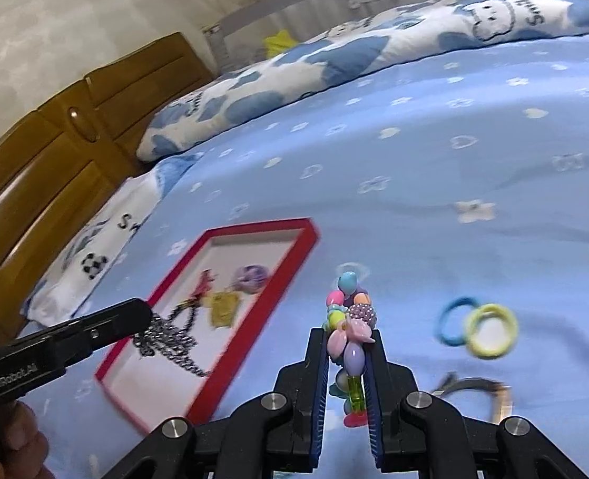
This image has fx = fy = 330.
Estimate the distance from the camera to the spot at pixel (246, 458). No need to be exact. Write numbers in words.
Six centimetres

whats closer to the camera the spot at pixel (496, 160) or the spot at pixel (440, 318)
The spot at pixel (440, 318)

Range to the spot at pixel (585, 429)? No need to be exact. Write numbers in words.
Ten centimetres

Ranking the spot at pixel (389, 50) and the spot at pixel (360, 206) by distance from the camera, which comes out farther?
The spot at pixel (389, 50)

So how far away from us is the spot at pixel (116, 324) in this picture? No need to be exact. Write numbers in words.
Sixteen centimetres

